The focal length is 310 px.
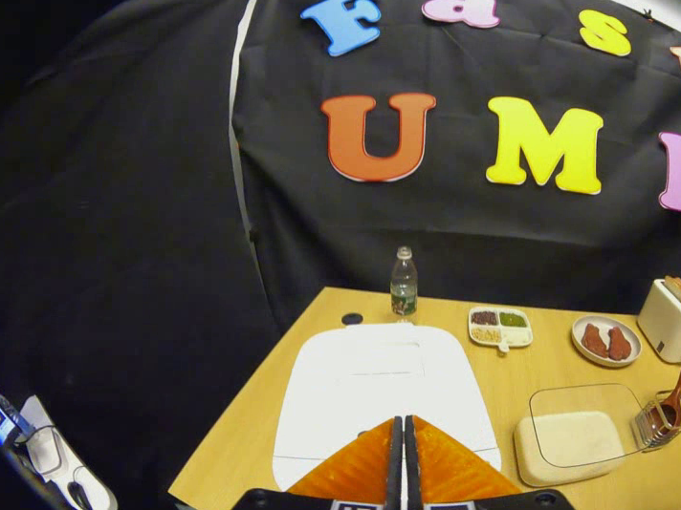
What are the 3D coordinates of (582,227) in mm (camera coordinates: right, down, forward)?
(655, -110, 651)

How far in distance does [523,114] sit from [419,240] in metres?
0.501

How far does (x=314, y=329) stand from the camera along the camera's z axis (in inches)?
26.74

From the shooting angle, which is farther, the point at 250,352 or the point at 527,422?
the point at 250,352

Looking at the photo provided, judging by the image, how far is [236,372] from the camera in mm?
974

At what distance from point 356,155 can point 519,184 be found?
453 mm

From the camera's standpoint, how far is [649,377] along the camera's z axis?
0.324 meters

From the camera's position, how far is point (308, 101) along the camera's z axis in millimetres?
791

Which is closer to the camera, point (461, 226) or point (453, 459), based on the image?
point (453, 459)

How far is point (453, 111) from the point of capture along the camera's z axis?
689 millimetres

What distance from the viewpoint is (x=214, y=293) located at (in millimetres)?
892

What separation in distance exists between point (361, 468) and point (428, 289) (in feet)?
2.709

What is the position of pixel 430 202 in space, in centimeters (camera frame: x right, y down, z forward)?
(23.7, -16.4, 78.8)

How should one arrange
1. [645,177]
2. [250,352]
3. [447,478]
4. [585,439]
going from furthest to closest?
[250,352]
[645,177]
[585,439]
[447,478]

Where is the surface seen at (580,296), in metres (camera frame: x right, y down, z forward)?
(0.701, 0.125, 0.691)

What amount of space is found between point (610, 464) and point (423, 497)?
16.24 inches

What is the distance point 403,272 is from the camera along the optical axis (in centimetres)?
59.4

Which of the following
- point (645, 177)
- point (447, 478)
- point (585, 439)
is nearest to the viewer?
point (447, 478)

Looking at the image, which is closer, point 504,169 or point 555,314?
point 555,314

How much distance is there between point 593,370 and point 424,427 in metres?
0.558

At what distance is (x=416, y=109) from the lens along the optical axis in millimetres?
717

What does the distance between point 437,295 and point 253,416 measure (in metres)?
0.642

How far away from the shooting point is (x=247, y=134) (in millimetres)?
860
